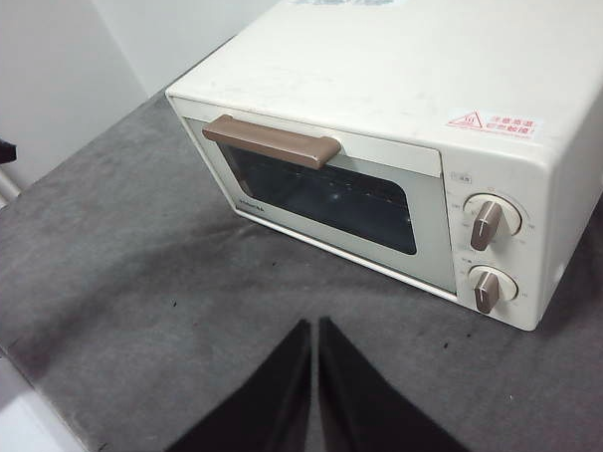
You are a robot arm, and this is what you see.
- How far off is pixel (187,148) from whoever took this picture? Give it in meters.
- 0.776 m, roughly.
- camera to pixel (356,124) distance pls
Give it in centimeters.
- Maybe 31.8 cm.
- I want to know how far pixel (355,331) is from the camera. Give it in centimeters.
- Estimated at 43.7 cm.
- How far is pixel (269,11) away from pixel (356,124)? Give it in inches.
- Just about 10.6 in.
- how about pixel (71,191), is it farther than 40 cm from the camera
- yes
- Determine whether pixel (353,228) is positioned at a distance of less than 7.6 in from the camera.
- no
